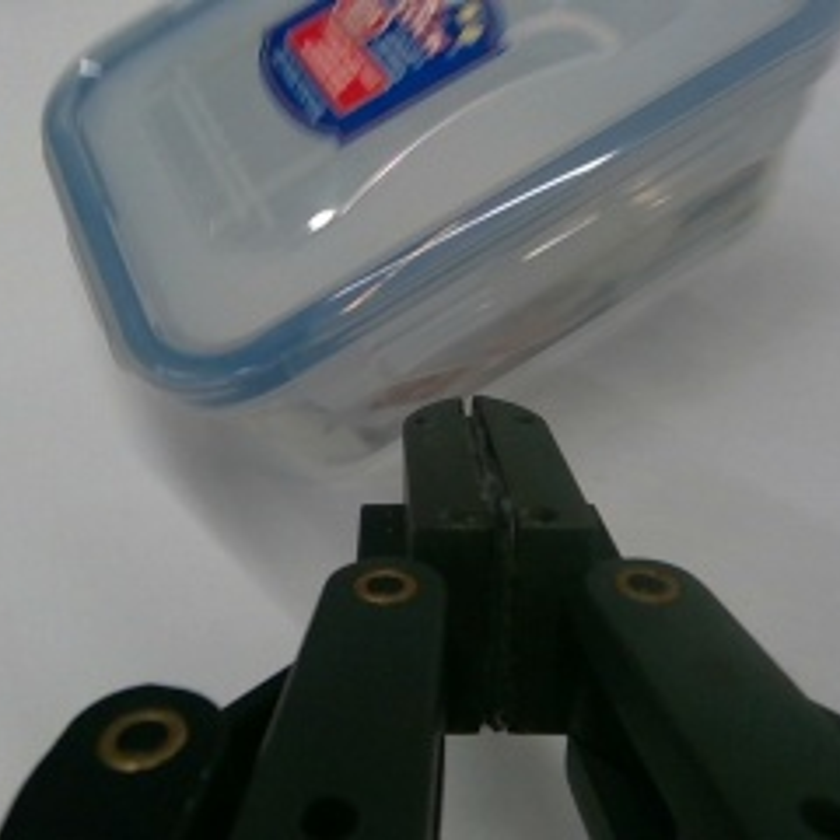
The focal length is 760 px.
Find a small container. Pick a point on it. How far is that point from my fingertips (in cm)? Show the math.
Where the fingertips would meet: at (464, 463), depth ~ 11.2 cm
Small container: at (435, 194), depth ~ 11.0 cm
Forward = object depth - fingertip depth = 11.0 - 11.2 = -0.2 cm
Right of the fingertips ~ -0.4 cm
Down from the fingertips ~ -3.9 cm
Total distance = sqrt(forward**2 + right**2 + down**2) = sqrt((-0.2)**2 + (-0.4)**2 + (-3.9)**2) = 3.9 cm
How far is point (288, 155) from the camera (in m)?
0.120
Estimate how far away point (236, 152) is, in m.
0.124
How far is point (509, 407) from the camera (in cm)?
10.9
